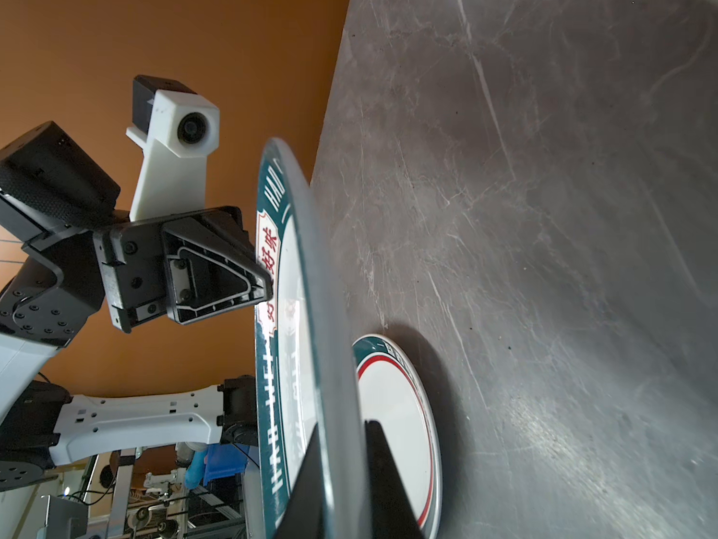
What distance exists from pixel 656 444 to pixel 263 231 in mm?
225

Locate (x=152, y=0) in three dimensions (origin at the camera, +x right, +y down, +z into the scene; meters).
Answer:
(-0.349, -0.426, 0.511)

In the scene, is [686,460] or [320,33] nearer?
[686,460]

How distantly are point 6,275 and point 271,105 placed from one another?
23.04 inches

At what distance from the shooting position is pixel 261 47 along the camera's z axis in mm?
591

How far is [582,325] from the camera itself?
203 millimetres

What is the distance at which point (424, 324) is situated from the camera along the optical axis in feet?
1.078

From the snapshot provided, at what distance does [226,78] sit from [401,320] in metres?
0.544

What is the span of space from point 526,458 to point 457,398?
6.5 cm

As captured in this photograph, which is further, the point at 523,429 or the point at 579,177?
the point at 523,429

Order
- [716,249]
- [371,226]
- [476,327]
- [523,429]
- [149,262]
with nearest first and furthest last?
[716,249], [149,262], [523,429], [476,327], [371,226]

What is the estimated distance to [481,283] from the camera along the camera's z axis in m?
0.272

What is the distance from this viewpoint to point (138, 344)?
731 mm

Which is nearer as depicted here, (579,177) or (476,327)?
(579,177)

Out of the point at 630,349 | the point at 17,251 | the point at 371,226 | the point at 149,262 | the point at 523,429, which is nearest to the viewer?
the point at 630,349

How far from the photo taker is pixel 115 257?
19.2cm

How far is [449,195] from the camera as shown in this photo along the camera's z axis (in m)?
0.311

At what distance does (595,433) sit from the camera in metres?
0.193

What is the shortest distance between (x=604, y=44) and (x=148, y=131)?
290mm

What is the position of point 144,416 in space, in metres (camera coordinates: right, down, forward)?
(-0.292, 0.185, 0.438)

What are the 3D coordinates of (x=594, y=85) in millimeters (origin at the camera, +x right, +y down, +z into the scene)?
(149, -110, 205)

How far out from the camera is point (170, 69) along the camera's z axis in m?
0.555

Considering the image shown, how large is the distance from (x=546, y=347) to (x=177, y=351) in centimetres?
79.5
